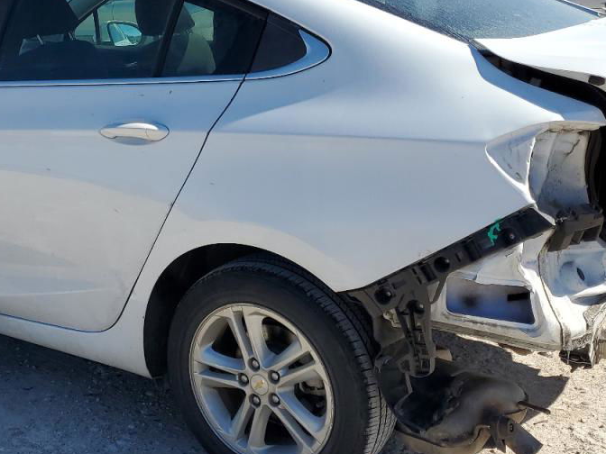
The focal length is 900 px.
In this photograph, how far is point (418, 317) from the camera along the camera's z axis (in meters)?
2.55

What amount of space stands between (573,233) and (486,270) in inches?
12.1

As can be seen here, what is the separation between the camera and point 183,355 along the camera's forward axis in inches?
116

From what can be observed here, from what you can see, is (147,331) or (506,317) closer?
(506,317)

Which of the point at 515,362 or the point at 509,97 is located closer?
the point at 509,97

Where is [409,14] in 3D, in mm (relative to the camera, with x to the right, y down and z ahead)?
(327, -656, 2792)

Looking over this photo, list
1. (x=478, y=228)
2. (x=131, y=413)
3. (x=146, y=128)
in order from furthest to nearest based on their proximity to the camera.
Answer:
(x=131, y=413) > (x=146, y=128) > (x=478, y=228)

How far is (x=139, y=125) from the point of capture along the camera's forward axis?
2.83 m

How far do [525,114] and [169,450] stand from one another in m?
1.70

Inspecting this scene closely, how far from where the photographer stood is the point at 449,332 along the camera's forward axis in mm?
2642

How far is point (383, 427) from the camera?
273 cm

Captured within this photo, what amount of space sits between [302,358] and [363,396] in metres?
0.25

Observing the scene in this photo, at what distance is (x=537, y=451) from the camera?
2.87m

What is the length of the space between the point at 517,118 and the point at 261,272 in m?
0.85

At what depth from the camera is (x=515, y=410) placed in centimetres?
275

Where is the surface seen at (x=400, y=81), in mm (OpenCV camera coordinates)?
(274, -412, 2560)

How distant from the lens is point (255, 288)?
2692 millimetres

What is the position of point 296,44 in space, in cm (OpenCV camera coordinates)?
(-2, -56, 273)

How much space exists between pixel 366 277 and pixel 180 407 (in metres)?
0.93

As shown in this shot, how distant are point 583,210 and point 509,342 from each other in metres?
0.42

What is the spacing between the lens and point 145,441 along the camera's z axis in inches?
127

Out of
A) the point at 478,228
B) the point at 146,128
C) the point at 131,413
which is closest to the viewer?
the point at 478,228

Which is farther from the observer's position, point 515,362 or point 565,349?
point 515,362
